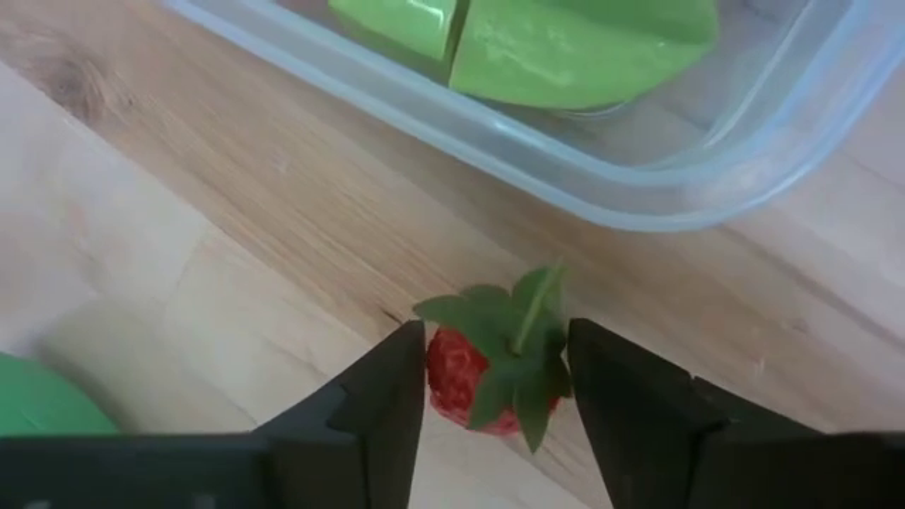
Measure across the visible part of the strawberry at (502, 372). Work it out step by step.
Real size ≈ 3.6 cm
Opposite edges: (487, 285), (513, 431)
Apparent size = √((513 − 487)² + (431 − 285)²) = 148 px
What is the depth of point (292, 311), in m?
0.13
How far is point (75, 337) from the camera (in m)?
0.15
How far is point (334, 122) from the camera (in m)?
0.12
